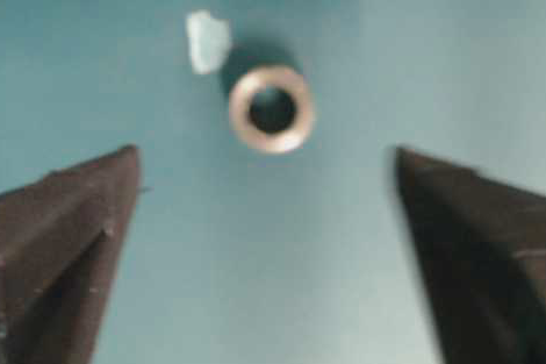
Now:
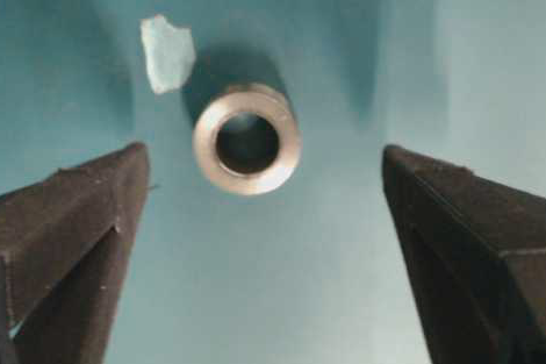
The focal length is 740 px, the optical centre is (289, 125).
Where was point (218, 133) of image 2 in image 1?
[248, 100]
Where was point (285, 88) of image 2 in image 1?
[303, 70]
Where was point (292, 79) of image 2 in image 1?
[307, 61]
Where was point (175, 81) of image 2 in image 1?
[214, 62]
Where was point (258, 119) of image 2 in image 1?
[281, 90]
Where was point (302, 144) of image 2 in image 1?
[318, 113]
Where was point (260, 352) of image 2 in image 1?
[279, 292]
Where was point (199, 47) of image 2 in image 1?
[235, 35]
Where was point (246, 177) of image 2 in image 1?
[271, 138]
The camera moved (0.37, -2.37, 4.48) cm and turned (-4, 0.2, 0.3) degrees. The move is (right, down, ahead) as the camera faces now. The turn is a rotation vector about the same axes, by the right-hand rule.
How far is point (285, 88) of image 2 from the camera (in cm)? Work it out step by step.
Same point in image 1: (303, 70)
Lens distortion: small
Corrected for the turn = (303, 70) rotated by (4, -0.2, -0.3) degrees = (300, 18)
Disparity in y = 18 − 88 = -70 px
Pixels from centre = 18 − 125 = -107 px
Depth = (focal length × move down − pixels from centre × move ahead) / disparity = (740 × (-2.37) − (-107) × 4.48) / (-70) = (-1753.8 − (-479.36)) / (-70) = -1274.44 / (-70) = 18.2 cm
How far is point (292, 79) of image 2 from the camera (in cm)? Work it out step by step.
Same point in image 1: (307, 61)
Lens distortion: small
Corrected for the turn = (307, 61) rotated by (4, -0.2, -0.3) degrees = (304, 8)
Disparity in y = 8 − 79 = -71 px
Pixels from centre = 8 − 125 = -117 px
Depth = (focal length × move down − pixels from centre × move ahead) / disparity = (740 × (-2.37) − (-117) × 4.48) / (-71) = (-1753.8 − (-524.16)) / (-71) = -1229.64 / (-71) = 17.3 cm
